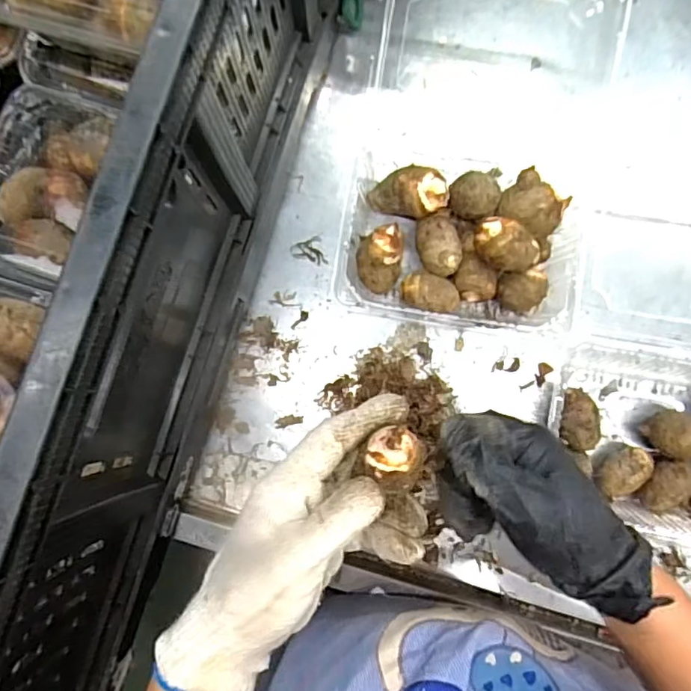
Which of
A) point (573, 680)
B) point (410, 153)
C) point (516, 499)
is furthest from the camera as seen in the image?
point (410, 153)

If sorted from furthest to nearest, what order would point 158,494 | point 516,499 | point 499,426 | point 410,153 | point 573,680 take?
point 410,153
point 158,494
point 573,680
point 499,426
point 516,499

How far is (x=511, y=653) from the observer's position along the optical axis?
32.0 cm

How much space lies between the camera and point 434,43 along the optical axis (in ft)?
1.487

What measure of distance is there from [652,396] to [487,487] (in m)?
0.246

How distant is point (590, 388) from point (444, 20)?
0.322 metres

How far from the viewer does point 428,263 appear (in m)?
0.411

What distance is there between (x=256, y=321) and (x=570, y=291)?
0.237m

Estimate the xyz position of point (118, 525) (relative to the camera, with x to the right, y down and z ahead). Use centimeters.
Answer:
(-13.8, 11.0, 33.6)

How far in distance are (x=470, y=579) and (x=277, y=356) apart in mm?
230

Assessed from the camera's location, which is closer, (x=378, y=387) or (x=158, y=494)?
(x=158, y=494)

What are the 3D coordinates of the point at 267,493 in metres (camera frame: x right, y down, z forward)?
(-0.039, 0.074, 0.276)

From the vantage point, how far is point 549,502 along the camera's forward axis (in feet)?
0.865

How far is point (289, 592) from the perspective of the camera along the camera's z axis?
0.842 feet

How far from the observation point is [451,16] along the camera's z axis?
0.455 meters

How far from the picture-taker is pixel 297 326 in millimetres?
441

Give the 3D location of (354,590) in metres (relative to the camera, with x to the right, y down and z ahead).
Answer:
(0.007, 0.180, 0.405)

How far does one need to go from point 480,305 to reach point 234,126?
0.229 m

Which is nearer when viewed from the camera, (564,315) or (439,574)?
(564,315)

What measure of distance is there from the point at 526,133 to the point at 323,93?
17.1 centimetres

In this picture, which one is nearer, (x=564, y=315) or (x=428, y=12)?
(x=564, y=315)

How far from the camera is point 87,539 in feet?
0.976

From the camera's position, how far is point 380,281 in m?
0.413
